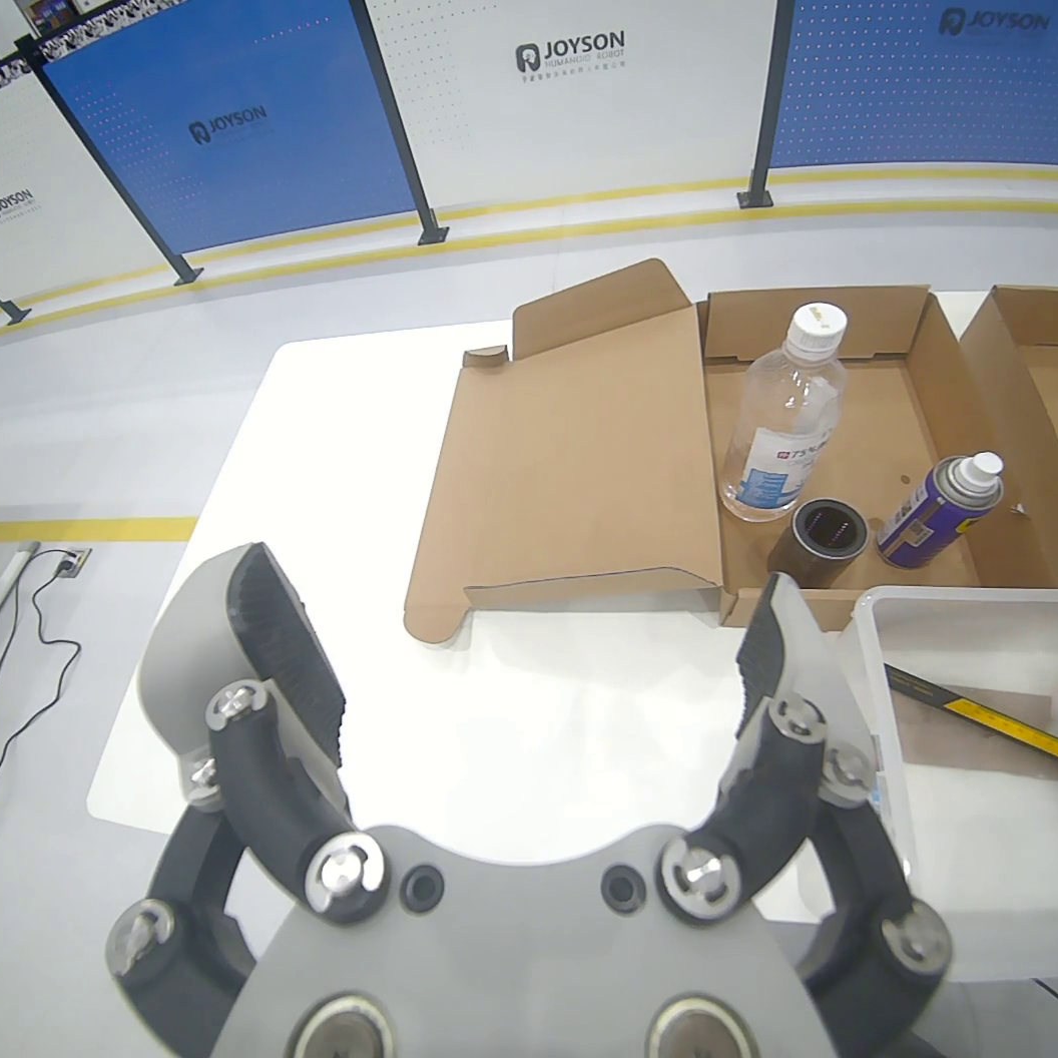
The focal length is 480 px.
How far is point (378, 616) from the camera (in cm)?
44.1
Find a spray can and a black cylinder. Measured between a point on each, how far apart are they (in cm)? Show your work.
Spray can: at (935, 505), depth ~ 31.3 cm
Black cylinder: at (829, 542), depth ~ 34.3 cm
Gap in the image plane ~ 6.3 cm
Depth gap = 34.3 - 31.3 = 3.0 cm
Straight-line distance = sqrt(gap in the image plane**2 + depth gap**2) = sqrt(6.3**2 + 3.0**2) = 7.0 cm
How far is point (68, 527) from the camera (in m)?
1.734
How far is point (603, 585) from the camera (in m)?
0.337
